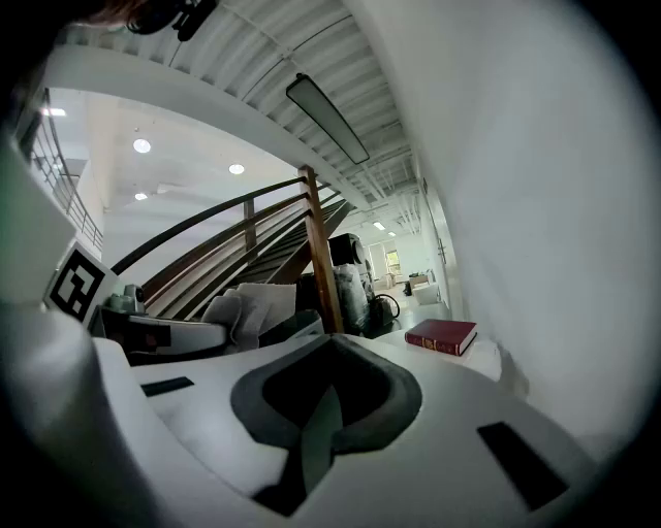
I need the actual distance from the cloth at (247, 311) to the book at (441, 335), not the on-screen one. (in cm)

Estimated: 58.2 cm.

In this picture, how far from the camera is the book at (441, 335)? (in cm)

43.9 cm.

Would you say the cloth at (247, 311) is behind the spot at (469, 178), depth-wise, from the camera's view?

no

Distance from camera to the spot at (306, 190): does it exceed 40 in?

yes

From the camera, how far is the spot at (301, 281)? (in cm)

222.8 cm or so.

